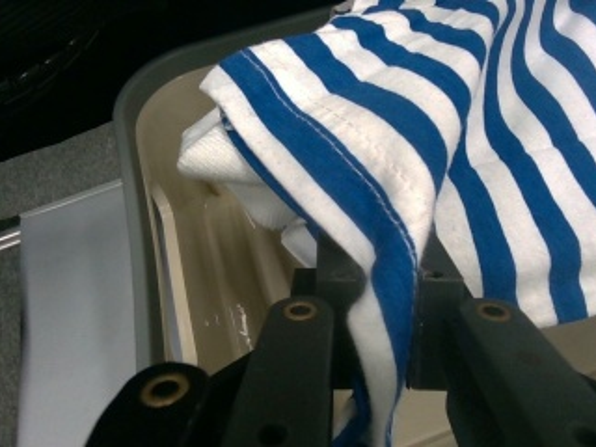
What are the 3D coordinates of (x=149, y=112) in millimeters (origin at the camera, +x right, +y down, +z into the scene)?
(-68, -51, 193)

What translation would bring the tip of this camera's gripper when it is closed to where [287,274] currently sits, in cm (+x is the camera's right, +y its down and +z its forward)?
(-2.4, 2.1, 10.8)

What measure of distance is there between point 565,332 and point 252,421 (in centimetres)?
19.0

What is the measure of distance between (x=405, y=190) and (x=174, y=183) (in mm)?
148

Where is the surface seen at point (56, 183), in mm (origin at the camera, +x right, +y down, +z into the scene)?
(-645, -108, 1143)

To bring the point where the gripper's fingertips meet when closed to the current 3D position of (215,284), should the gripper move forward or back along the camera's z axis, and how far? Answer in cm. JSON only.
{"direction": "forward", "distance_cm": 10.5}

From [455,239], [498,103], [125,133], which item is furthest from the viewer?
[125,133]

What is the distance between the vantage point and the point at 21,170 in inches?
46.86

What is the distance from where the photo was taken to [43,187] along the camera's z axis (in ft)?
3.768

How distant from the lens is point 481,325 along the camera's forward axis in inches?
2.57

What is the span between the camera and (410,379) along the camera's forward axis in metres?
0.079

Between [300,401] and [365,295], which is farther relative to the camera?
[365,295]

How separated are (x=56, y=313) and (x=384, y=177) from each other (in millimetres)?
216

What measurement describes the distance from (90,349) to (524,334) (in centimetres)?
21.7

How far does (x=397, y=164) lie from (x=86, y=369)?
0.199 metres

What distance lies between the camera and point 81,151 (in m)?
1.163

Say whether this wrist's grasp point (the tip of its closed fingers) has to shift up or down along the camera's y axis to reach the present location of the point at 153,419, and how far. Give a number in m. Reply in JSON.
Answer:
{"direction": "down", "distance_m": 0.018}

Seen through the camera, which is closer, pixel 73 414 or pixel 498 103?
pixel 498 103

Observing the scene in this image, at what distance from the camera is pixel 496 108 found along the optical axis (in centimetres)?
13.5

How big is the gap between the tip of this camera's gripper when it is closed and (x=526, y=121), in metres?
0.074

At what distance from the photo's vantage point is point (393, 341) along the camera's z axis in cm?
7.6

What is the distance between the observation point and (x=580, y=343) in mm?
178

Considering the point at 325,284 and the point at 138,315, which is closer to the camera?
the point at 325,284

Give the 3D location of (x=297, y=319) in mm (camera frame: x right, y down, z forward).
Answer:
(0, 16, 70)

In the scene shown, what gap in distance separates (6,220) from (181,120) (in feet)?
3.749

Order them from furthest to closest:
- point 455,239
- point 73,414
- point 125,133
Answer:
point 73,414, point 125,133, point 455,239

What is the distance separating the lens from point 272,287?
0.711 feet
